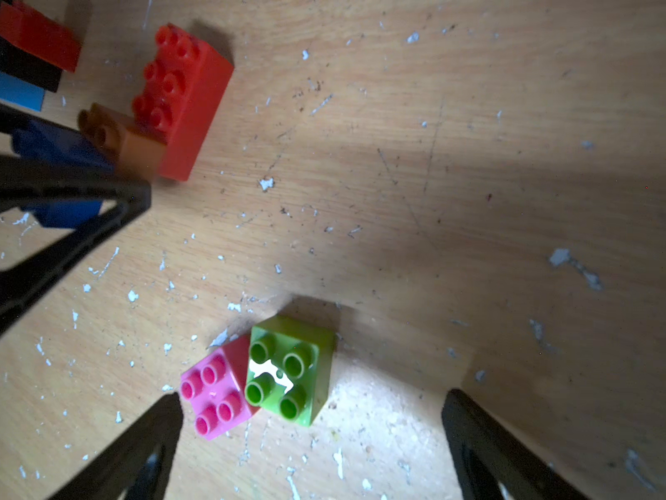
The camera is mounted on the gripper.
**Would you need to subtract from the small square pink plastic brick at pixel column 212, row 382's x-coordinate to reach the centre's x?**
no

**Which vertical edge of the frame is not the closest one to the small square pink plastic brick at pixel column 212, row 382, left or right?**
right

